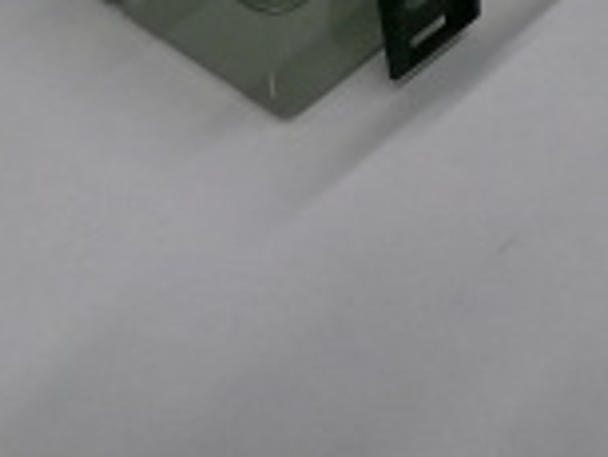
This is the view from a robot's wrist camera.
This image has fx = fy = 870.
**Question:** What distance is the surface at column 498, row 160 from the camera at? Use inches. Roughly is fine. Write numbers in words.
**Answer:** Seven inches

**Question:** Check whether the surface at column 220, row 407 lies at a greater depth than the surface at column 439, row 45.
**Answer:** No

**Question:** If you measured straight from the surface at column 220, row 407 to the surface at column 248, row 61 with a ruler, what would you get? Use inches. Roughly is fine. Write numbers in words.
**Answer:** Three inches

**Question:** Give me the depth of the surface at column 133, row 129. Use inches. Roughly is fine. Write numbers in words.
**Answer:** Eight inches

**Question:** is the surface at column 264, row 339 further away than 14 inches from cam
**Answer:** No

